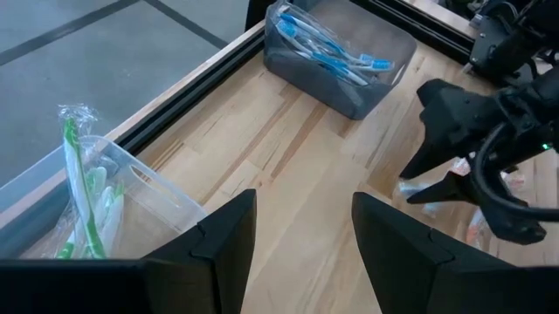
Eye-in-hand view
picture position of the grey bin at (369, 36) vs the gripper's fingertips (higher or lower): higher
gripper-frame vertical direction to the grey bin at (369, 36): up
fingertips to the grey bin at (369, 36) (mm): 426
